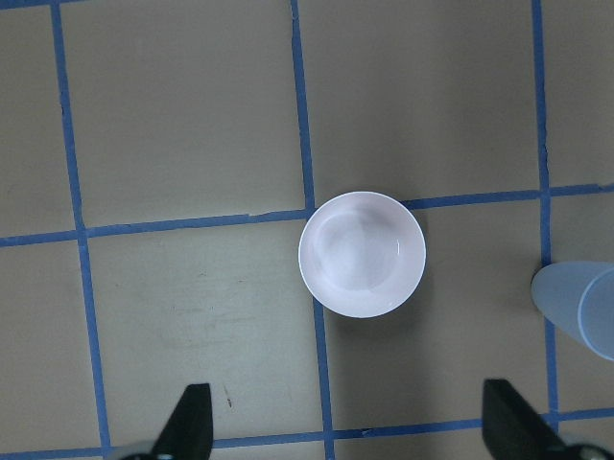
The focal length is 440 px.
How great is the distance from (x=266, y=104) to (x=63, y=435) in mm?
417

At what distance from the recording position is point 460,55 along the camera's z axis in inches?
17.67

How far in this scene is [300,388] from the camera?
475mm

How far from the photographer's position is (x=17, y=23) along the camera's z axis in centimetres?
45.1

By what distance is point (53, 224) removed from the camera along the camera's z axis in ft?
1.53

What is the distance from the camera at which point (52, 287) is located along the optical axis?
0.47 metres

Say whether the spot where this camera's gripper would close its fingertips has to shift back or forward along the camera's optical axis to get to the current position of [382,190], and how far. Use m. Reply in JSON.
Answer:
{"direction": "forward", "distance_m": 0.299}

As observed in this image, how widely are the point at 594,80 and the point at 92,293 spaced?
0.56 m

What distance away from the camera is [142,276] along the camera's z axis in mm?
469

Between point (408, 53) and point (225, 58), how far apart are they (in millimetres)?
185

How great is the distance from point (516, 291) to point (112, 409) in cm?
44.8

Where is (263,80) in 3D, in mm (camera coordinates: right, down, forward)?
(-47, -155, 453)

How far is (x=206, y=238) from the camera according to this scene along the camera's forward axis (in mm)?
465

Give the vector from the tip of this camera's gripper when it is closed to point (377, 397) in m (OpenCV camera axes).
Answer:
(0.060, 0.119, 0.315)

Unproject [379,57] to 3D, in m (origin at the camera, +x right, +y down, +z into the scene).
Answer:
(0.071, -0.177, 0.450)

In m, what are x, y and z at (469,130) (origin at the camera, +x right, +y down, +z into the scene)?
(0.163, -0.103, 0.454)

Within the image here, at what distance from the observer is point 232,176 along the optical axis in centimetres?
46.0

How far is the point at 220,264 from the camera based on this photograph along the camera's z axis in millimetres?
467

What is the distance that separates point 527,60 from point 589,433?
0.40m

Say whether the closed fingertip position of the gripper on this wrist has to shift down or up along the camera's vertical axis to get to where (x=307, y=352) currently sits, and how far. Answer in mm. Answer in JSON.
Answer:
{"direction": "down", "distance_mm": 71}

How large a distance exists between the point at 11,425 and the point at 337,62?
52.1cm

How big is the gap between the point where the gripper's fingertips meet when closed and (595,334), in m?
0.30
